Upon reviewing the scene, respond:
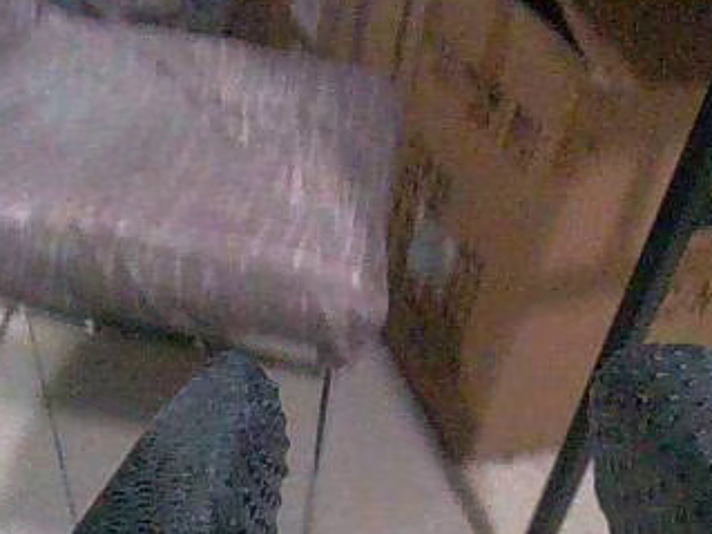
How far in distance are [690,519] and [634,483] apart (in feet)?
0.046

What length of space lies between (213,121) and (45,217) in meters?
0.191

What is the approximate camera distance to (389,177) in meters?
0.788

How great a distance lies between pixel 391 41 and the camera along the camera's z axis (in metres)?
1.092

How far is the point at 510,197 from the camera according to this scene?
0.896 metres

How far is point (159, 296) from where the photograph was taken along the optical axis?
0.621 meters

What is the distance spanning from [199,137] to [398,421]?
484mm

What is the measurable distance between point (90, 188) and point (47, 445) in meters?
0.433

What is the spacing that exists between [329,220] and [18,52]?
33.9 centimetres

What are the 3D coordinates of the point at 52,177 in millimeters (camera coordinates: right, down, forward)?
(-218, -64, 662)

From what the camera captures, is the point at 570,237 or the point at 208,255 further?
the point at 570,237

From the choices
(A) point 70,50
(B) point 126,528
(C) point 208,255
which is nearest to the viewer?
(B) point 126,528

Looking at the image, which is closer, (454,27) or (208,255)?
(208,255)

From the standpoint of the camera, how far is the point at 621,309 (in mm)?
733

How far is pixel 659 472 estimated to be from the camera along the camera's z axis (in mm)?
82

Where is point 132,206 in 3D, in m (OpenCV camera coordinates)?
(-0.157, -0.042, 0.649)

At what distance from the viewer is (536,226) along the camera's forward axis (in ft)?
2.823

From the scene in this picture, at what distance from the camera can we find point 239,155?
28.73 inches

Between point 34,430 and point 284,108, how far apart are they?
471 millimetres

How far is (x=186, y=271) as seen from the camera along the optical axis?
61.6 centimetres

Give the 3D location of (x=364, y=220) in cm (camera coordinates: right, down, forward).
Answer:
(0.8, -3.4, 69.4)

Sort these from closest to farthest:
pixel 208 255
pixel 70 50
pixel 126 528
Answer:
pixel 126 528
pixel 208 255
pixel 70 50
